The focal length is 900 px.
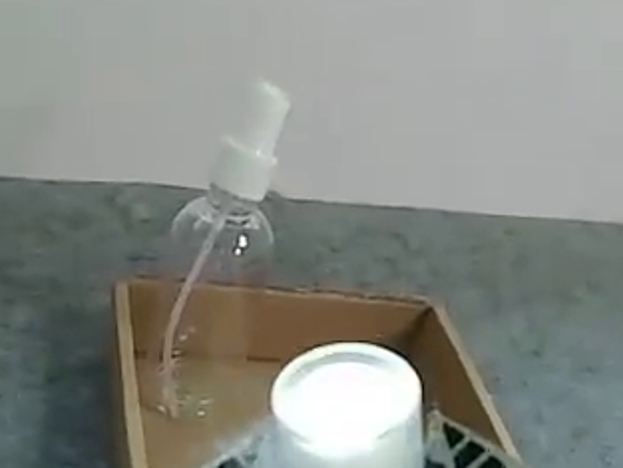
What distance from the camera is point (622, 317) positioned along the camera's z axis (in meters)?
0.619

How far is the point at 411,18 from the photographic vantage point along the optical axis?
612 millimetres

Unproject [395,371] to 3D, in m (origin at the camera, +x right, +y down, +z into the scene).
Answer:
(0.012, 0.019, 0.125)

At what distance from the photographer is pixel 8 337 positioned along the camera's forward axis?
0.459m

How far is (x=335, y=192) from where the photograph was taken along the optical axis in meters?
0.677

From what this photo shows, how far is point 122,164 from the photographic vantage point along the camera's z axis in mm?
629

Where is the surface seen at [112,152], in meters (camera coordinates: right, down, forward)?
(-0.134, -0.054, 0.623)

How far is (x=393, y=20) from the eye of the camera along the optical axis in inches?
24.00

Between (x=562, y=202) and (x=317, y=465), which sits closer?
(x=317, y=465)

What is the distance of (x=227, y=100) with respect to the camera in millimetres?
618

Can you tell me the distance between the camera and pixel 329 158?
25.99 inches

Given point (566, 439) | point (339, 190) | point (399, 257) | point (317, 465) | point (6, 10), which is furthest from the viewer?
point (339, 190)

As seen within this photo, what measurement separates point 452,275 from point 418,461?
49.8cm

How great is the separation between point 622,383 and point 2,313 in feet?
1.217

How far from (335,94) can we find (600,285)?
0.234m

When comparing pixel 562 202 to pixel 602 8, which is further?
pixel 562 202

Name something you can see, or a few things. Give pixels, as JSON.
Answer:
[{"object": "cardboard box", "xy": [134, 383]}]

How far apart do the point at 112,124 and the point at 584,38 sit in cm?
33.2
